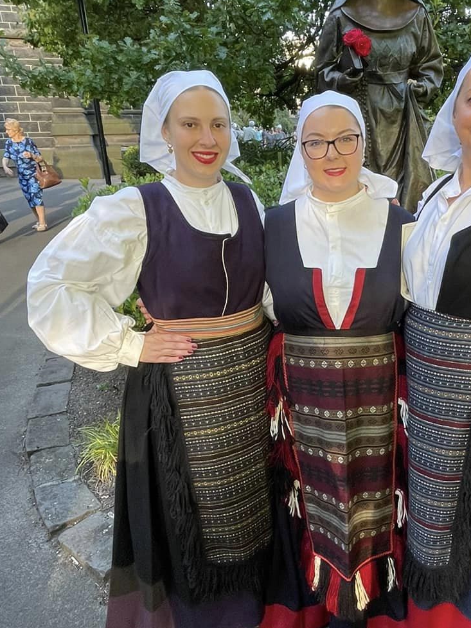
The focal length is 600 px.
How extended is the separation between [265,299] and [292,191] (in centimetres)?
40

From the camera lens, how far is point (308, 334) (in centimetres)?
198

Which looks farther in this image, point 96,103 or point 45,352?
point 96,103

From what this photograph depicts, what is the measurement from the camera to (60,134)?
17.1 m

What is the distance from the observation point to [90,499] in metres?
3.59

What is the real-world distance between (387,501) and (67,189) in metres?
15.5

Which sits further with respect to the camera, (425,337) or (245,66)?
(245,66)

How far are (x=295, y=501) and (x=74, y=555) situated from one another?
1.44 meters

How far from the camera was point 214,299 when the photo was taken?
2.02 meters

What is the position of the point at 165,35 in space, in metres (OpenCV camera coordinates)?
(-0.64, -2.75, 6.36)

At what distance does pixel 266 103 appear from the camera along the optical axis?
7.88 m

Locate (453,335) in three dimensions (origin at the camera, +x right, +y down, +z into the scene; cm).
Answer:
(71, 7, 185)

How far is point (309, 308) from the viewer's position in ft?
6.36

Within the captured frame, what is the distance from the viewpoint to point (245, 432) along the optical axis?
221 centimetres

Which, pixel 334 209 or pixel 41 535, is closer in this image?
pixel 334 209

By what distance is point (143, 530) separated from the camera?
2221 mm

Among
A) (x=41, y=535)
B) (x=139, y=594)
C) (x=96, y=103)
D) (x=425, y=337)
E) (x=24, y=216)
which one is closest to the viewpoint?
(x=425, y=337)

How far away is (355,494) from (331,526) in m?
0.16

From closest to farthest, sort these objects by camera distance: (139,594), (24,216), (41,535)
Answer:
(139,594), (41,535), (24,216)

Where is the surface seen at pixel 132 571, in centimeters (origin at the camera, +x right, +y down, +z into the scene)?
(-39, 100, 235)

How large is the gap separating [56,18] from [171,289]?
22.8ft

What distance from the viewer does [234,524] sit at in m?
2.29

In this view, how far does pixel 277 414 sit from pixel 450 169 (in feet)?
3.64
